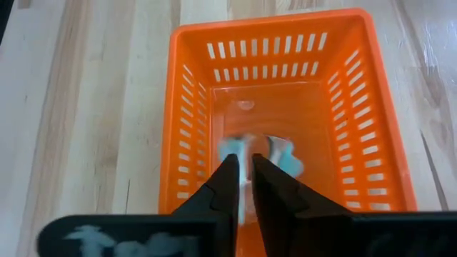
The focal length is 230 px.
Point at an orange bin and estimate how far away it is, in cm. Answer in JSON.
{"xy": [278, 76], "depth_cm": 17.3}
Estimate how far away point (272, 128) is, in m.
0.170
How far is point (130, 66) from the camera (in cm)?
20.4
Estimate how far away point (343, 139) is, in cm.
15.1
